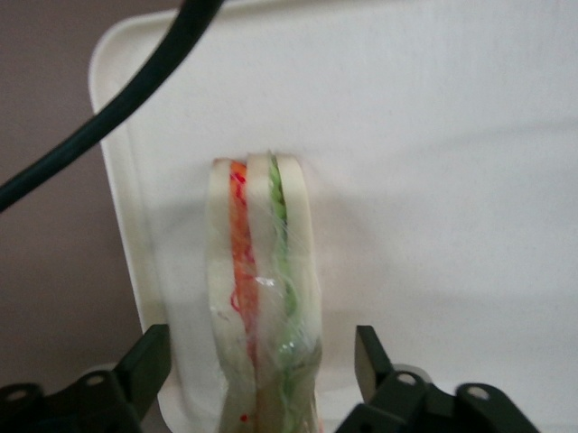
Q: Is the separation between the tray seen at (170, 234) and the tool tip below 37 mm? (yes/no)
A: no
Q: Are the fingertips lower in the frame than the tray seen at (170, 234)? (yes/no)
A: Yes.
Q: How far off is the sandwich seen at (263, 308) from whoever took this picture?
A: I'd estimate 161 mm.
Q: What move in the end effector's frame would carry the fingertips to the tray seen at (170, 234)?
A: In gripper coordinates, the offset from the fingertips to the tray seen at (170, 234) is 61 mm to the left, 36 mm up and 55 mm forward.
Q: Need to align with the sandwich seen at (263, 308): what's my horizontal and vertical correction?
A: Translate 1 mm to the left and 13 mm up.
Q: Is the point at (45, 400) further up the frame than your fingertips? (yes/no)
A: No.
